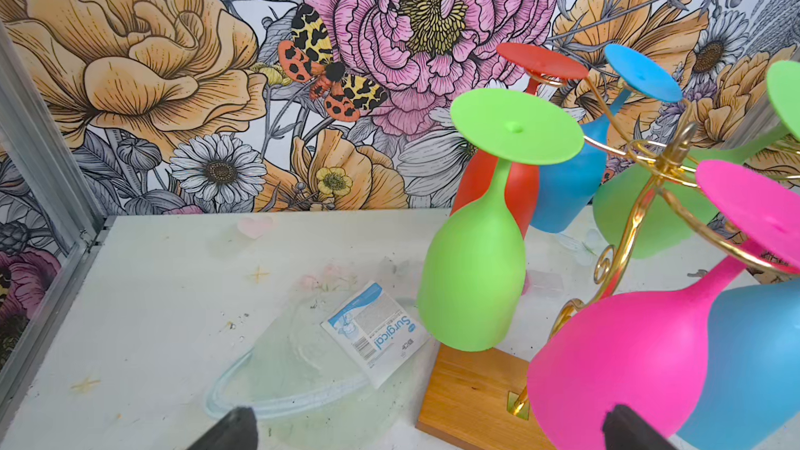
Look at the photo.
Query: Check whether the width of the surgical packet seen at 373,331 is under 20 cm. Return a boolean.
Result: True
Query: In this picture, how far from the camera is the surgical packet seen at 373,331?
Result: 18.5 in
